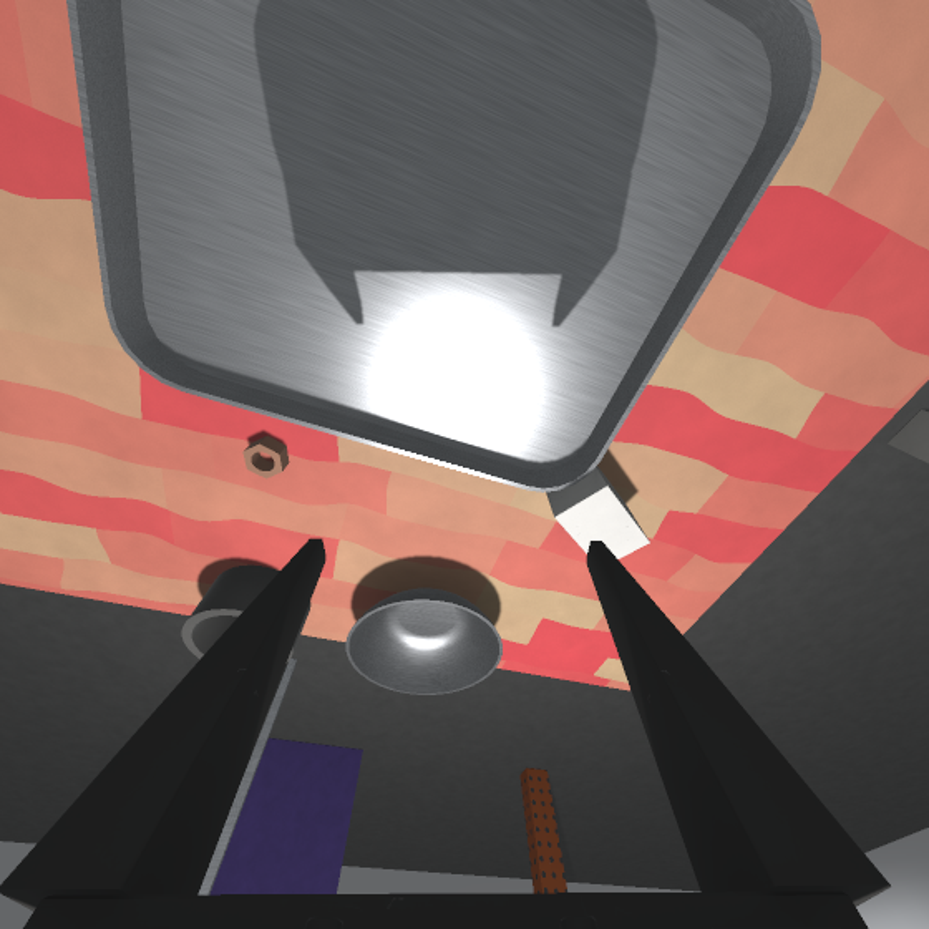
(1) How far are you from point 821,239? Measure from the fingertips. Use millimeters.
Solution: About 279 mm
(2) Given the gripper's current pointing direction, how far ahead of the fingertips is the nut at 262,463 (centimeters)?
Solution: About 14.1 cm
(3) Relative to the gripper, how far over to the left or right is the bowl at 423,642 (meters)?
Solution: Left 0.039 m
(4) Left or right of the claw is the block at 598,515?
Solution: Right
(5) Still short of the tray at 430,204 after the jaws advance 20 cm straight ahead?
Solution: No
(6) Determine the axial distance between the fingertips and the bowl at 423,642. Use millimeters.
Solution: About 147 mm
